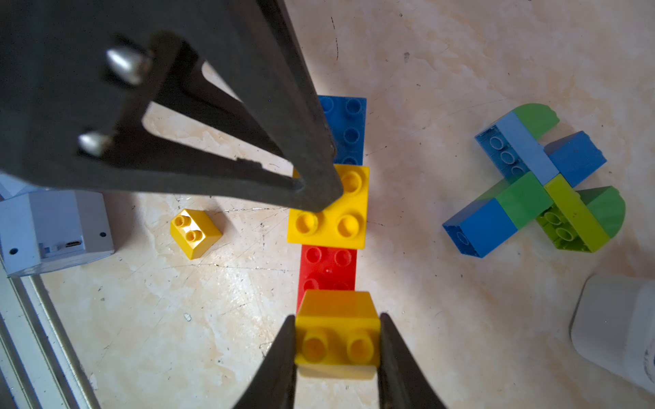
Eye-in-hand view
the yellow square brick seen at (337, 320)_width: 0.031 meters.
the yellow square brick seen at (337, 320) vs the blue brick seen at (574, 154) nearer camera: The yellow square brick.
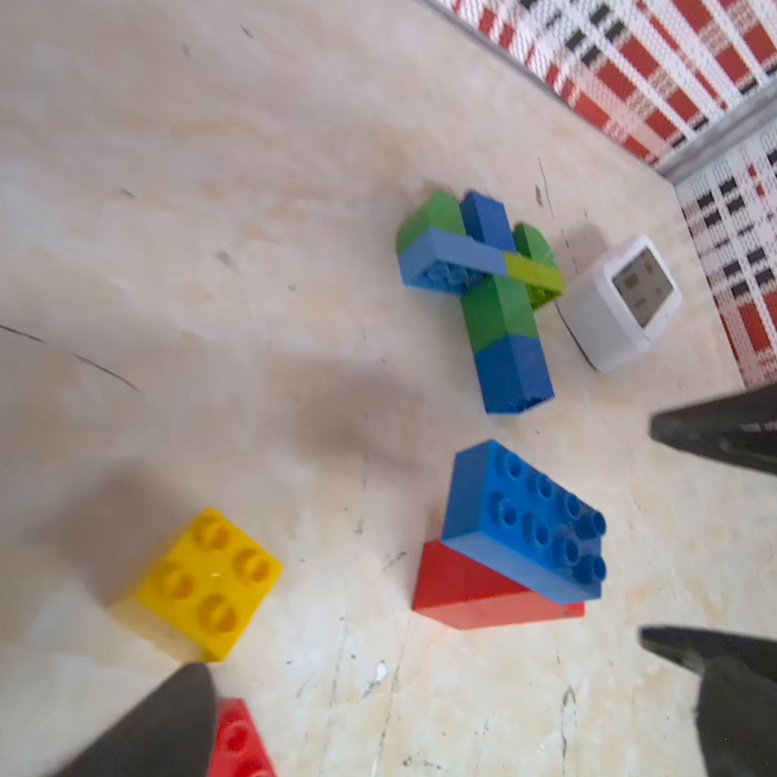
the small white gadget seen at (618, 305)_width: 0.075 meters.
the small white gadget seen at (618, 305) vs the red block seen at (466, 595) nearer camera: The red block.
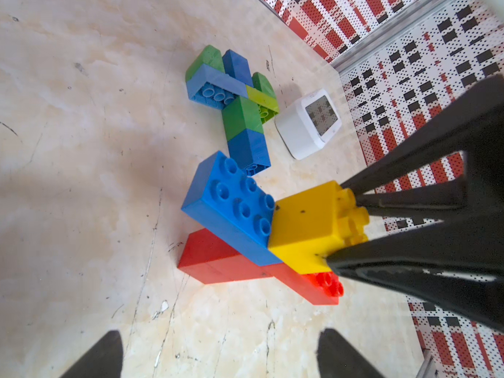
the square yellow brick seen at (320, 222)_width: 0.048 meters.
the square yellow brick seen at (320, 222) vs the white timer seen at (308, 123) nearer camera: The square yellow brick.
